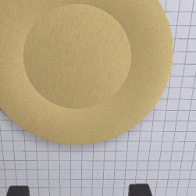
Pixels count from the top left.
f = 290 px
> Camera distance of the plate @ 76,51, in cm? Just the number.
40.7
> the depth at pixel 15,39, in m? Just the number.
0.391
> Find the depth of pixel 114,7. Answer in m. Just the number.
0.385
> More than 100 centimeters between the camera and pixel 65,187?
No
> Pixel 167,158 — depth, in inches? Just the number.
19.3
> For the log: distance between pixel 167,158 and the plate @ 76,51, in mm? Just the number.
234
